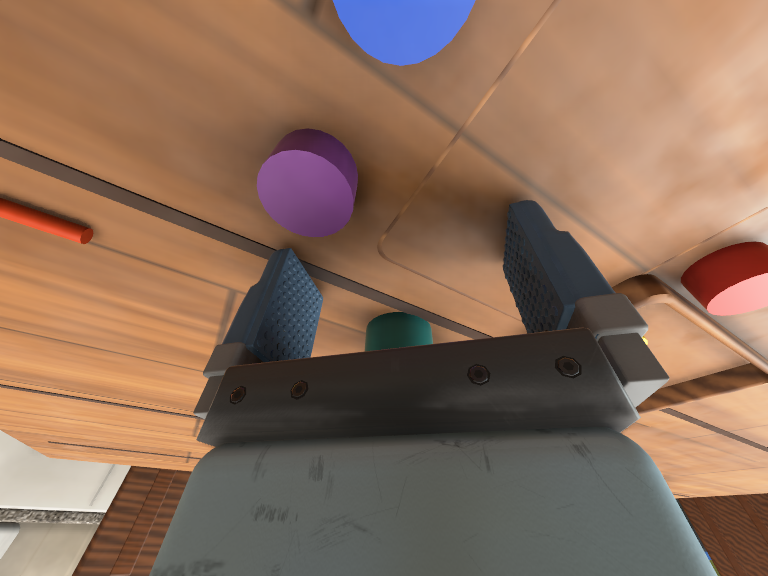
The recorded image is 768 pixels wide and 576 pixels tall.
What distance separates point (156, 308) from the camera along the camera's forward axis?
17.1 centimetres

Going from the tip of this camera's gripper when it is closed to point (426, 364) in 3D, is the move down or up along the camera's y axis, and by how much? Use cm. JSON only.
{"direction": "down", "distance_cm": 3.2}

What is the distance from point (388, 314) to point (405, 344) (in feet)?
0.08

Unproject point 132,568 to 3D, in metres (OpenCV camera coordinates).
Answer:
(-0.791, 0.882, 0.856)

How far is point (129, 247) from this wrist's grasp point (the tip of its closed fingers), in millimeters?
133

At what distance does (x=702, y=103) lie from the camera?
0.279 ft

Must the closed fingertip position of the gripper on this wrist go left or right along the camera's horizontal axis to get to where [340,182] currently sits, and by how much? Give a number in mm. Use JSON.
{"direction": "left", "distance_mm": 22}

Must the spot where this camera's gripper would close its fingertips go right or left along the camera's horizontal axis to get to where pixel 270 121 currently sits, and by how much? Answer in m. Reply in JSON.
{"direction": "left", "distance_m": 0.046}

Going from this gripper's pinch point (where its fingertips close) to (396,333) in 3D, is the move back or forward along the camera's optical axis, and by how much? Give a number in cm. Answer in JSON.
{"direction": "forward", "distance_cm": 2.8}

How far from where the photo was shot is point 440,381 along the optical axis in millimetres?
61

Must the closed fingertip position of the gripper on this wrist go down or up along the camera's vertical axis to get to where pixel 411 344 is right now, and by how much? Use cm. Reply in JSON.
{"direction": "down", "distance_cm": 4.6}

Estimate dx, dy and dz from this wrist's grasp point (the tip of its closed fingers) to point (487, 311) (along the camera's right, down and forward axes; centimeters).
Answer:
(5.5, 2.8, 3.6)

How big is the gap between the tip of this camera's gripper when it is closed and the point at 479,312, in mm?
69

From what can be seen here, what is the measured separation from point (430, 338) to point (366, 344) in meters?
0.04

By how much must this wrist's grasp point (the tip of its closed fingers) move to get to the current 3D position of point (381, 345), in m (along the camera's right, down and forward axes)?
(-0.009, 0.047, 0.025)

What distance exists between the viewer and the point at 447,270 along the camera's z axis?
14.1 centimetres

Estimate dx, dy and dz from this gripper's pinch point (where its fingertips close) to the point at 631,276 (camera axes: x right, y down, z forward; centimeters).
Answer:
(12.1, 0.8, 1.1)

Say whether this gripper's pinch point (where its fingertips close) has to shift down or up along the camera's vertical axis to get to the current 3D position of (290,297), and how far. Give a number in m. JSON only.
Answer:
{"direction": "down", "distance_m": 0.018}

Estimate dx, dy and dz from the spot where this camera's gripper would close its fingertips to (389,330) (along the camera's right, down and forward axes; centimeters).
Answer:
(-0.4, 3.9, 3.0)

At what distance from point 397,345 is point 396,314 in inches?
0.85
